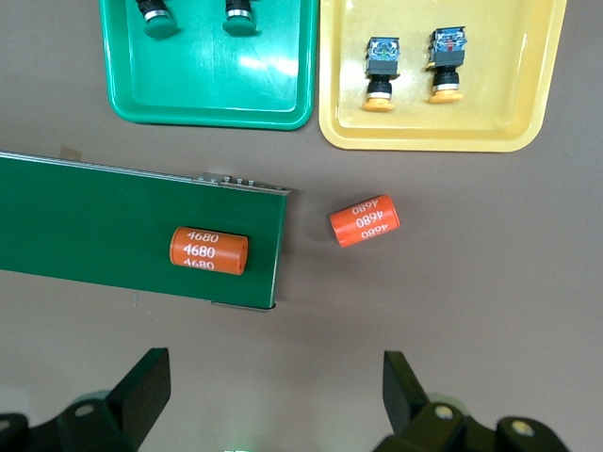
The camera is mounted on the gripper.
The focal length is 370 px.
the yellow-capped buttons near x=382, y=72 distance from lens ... 16in
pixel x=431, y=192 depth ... 19in
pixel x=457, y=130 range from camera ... 18in
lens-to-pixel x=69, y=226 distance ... 18in
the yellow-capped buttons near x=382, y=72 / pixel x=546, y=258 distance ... 13in
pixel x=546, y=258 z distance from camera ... 20in
